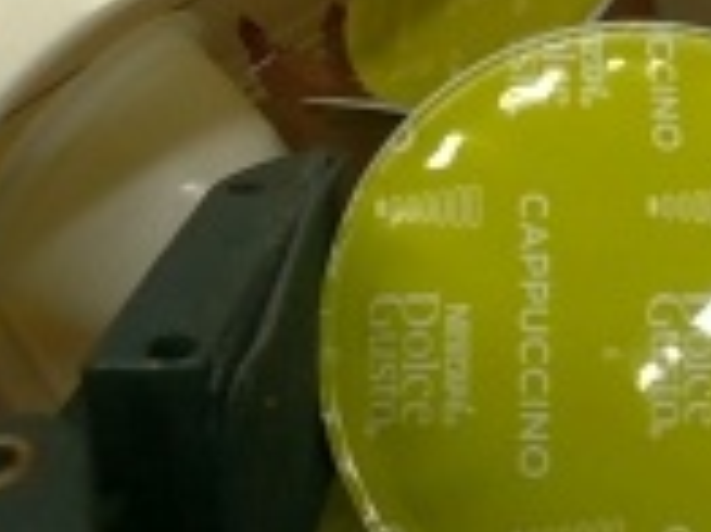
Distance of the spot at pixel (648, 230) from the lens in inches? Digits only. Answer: 3.2
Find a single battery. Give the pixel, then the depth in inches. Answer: single battery not visible
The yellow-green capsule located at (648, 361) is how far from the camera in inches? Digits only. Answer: 3.1
